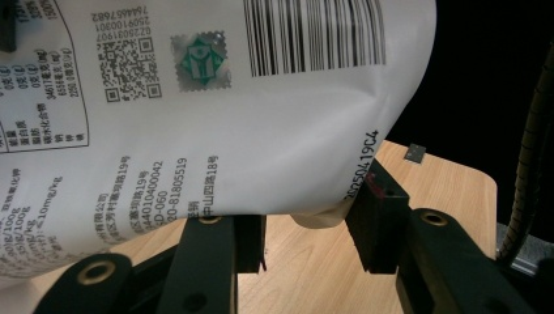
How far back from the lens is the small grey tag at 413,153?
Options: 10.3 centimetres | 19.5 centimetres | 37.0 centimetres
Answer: 37.0 centimetres
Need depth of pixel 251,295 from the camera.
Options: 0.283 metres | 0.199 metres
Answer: 0.199 metres
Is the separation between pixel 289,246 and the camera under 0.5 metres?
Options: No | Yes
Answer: Yes
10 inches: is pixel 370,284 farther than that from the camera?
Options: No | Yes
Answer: No
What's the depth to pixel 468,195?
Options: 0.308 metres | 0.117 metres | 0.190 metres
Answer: 0.308 metres
